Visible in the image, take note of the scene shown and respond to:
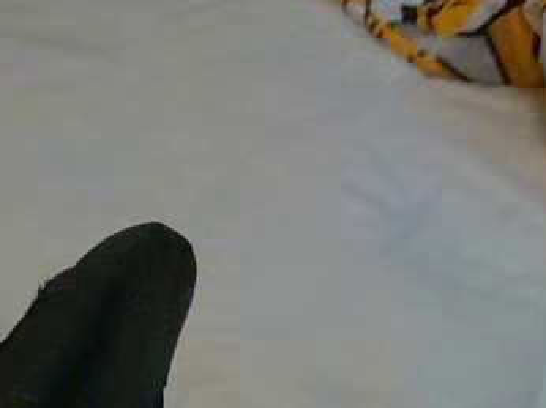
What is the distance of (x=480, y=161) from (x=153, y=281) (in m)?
0.402

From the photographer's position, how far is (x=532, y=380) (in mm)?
307

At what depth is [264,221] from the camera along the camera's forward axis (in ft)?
1.379

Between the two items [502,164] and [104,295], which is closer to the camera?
[104,295]

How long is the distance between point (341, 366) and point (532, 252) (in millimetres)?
141

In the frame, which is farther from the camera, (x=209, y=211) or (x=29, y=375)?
(x=209, y=211)

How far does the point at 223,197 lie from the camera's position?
44.6 cm

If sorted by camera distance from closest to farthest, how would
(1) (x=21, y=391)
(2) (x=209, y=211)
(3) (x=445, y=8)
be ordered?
(1) (x=21, y=391)
(2) (x=209, y=211)
(3) (x=445, y=8)

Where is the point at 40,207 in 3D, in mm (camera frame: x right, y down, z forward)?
(-156, 3, 456)

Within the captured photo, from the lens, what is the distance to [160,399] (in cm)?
8.9

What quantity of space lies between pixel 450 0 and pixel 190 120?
0.301 meters

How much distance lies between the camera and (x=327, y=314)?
1.148ft

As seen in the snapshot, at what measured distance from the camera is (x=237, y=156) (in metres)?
0.486

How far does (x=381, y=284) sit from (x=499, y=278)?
0.068m

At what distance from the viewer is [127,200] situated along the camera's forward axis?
0.453 metres

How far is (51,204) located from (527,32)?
1.252ft

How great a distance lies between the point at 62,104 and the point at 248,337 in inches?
12.97

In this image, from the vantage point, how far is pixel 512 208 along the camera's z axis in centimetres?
40.8

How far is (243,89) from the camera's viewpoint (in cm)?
57.6

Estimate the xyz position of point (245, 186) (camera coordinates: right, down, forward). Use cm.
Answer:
(-1.8, -1.1, 45.4)

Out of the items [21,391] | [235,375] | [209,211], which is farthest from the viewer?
[209,211]

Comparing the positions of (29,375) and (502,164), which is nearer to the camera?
(29,375)

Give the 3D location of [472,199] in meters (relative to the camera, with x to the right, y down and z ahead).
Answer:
(0.133, -0.003, 0.420)
